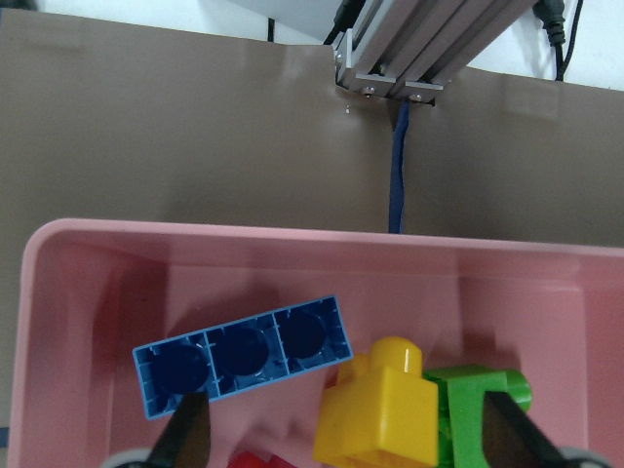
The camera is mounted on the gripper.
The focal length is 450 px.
The gripper's vertical error to the yellow block at 377,419, expressed in its own frame, is 0.034 m down.
To be in line with the blue block at 226,360, the fingertips should slide 0.056 m left.
With the gripper as reference, the yellow block at 377,419 sits to the right.
From where the picture was taken, the yellow block at 377,419 is about 0.211 m away.
The forward offset of the blue block at 226,360 from the gripper's fingertips along the approach axis is 0.060 m.
